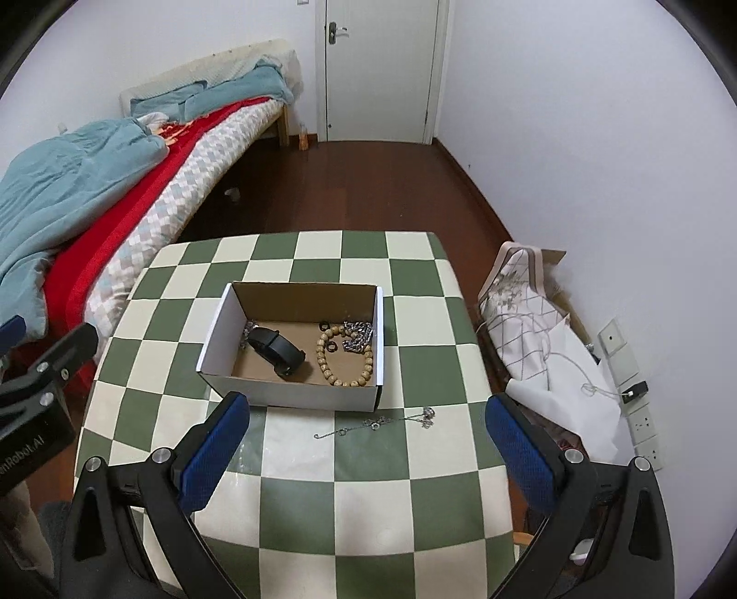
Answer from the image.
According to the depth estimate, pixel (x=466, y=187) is 1.57 m from the camera.
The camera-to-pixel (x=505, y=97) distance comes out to 0.93 m.
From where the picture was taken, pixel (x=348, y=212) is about 1.33 m away.
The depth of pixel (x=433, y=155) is 1.91 m.
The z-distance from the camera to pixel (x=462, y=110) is 1.41 m.
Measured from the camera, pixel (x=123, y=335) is 0.33 m away.
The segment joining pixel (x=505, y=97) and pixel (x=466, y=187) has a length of 0.68 m.
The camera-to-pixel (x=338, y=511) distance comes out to 0.23 m.
